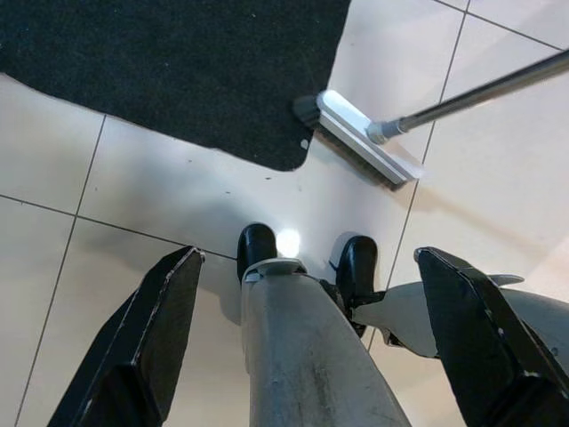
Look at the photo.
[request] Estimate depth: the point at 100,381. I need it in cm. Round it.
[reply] 6 centimeters.
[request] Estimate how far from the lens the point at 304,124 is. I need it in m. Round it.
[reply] 0.68 meters.
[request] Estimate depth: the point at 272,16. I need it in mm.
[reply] 667 millimeters.
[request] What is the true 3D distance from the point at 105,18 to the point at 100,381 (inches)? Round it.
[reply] 29 inches.
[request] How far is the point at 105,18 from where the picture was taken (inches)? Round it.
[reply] 25 inches.
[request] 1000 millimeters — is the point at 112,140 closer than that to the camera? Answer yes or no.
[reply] Yes.
